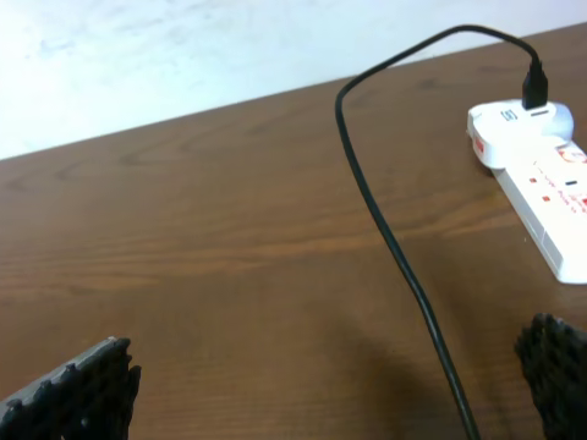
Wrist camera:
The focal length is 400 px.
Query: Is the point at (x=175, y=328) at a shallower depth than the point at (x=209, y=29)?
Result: Yes.
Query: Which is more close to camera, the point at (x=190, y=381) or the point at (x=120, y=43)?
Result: The point at (x=190, y=381).
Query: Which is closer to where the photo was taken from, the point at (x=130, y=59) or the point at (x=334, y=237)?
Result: The point at (x=334, y=237).
